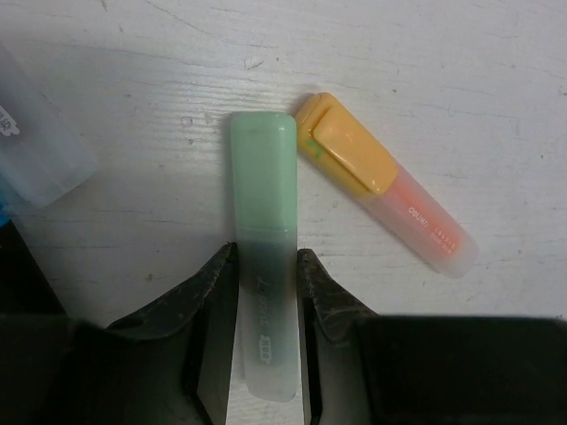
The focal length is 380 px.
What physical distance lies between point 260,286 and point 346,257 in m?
0.047

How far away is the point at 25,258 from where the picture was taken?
0.116 m

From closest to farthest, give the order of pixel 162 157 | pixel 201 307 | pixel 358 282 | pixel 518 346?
pixel 518 346
pixel 201 307
pixel 162 157
pixel 358 282

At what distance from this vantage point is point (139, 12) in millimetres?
121

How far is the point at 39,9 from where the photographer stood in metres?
0.111

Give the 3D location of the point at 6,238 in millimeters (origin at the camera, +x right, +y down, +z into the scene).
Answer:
(-84, 8, 111)

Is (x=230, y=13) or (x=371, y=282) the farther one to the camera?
(x=371, y=282)

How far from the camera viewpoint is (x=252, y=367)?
16.0 cm

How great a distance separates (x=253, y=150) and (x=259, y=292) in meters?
0.055

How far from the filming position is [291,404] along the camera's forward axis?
181mm

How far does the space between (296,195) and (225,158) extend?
0.031m

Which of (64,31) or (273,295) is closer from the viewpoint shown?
(64,31)

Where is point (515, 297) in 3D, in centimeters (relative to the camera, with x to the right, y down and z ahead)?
(14.0, 5.2, 22.4)

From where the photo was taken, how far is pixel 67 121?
121mm

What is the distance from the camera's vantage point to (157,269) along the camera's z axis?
14.2 cm

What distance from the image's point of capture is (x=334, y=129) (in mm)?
138

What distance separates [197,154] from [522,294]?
0.211 metres

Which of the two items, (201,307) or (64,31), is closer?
(201,307)

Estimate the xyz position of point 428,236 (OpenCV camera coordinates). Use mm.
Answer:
(66, 11, 170)

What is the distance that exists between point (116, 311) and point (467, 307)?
7.18 inches

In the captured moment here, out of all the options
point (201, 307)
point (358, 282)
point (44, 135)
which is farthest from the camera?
point (358, 282)

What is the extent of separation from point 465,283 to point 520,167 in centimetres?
7.0

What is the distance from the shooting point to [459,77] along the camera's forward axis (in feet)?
0.566
